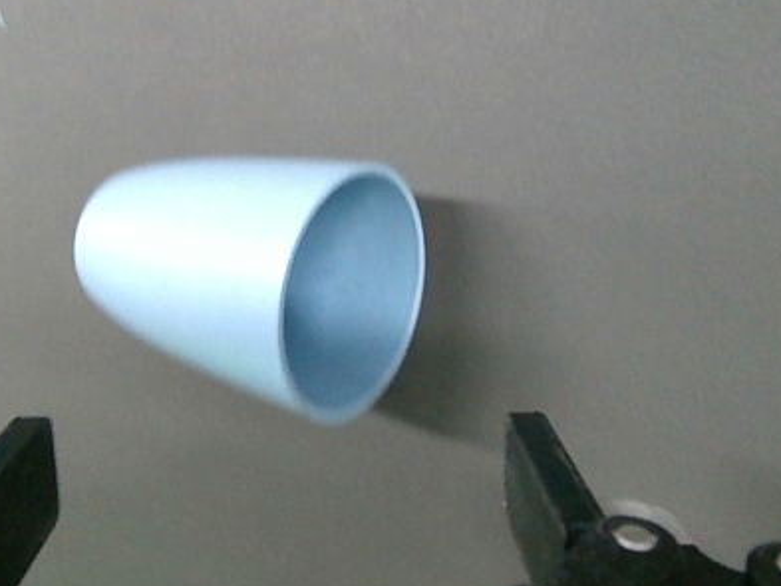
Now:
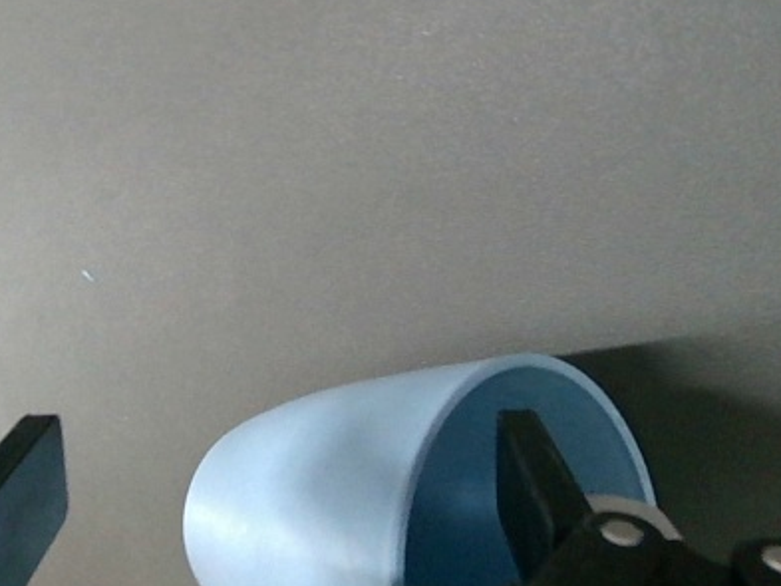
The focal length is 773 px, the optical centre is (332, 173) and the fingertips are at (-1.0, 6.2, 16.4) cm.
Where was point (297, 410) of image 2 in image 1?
[188, 172]
